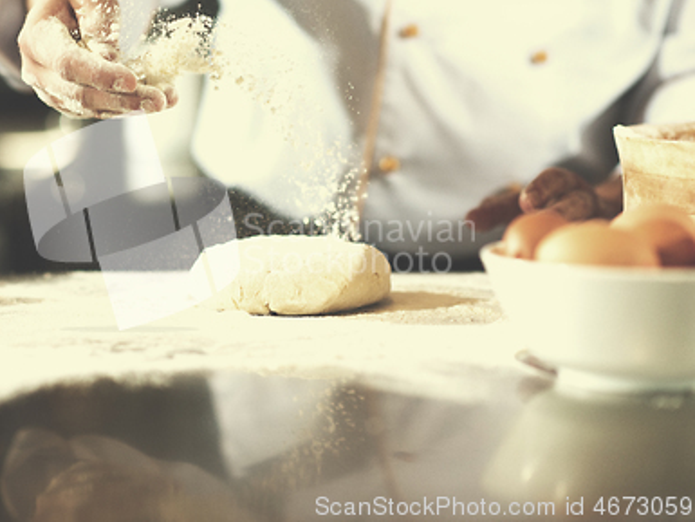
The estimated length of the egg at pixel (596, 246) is 2 inches.
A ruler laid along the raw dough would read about 6 inches.
